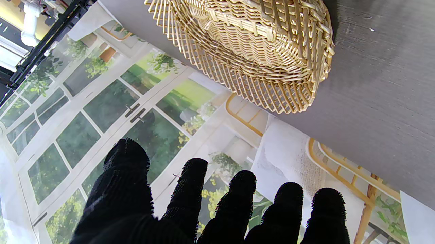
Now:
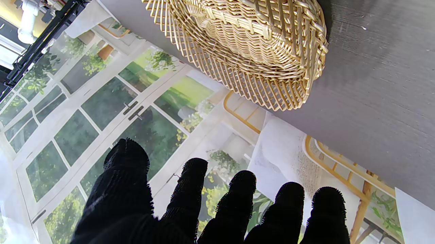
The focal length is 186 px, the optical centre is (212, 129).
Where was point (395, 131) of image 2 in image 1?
[402, 134]
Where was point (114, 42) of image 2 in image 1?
[116, 44]
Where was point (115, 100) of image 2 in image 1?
[117, 102]
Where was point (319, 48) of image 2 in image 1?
[326, 51]
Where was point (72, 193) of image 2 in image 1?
[73, 196]
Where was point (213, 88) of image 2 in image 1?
[216, 91]
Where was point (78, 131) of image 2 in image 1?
[80, 133]
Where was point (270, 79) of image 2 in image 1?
[273, 81]
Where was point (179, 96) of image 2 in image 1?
[181, 98]
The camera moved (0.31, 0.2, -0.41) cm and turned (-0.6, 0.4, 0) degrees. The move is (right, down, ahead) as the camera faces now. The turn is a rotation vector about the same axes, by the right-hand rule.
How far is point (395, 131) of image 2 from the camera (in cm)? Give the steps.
Match in image 1: (402, 134)
Lens distortion: small
Corrected for the turn = (402, 134) rotated by (0.6, -0.4, 0) degrees = (399, 132)
Disparity in x = 399 - 395 = 4 px, too small to triangulate
Depth ≈ 26.8 cm
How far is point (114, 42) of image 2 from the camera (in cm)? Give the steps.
Match in image 1: (116, 44)
Lens distortion: small
Corrected for the turn = (116, 44) rotated by (0.6, -0.4, 0) degrees = (114, 41)
Disparity in y = 41 - 42 = -1 px, too small to triangulate
Depth ≈ 93.8 cm
